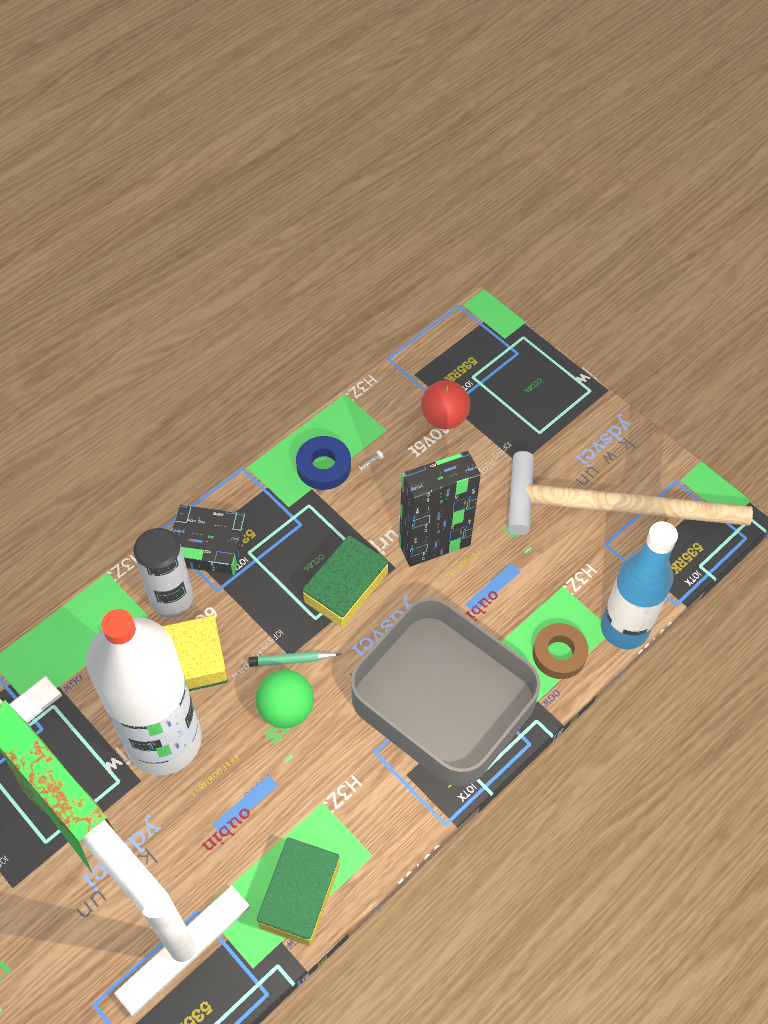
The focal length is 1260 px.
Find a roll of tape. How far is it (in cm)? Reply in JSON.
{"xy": [553, 663], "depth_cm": 148.8}
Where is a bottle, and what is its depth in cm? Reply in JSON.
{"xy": [640, 589], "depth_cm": 139.5}
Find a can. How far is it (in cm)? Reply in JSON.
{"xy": [164, 572], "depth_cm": 143.2}
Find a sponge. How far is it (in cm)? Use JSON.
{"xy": [345, 581], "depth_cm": 152.3}
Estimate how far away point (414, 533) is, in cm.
150.1
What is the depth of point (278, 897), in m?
1.33
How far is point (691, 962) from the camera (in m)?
2.11
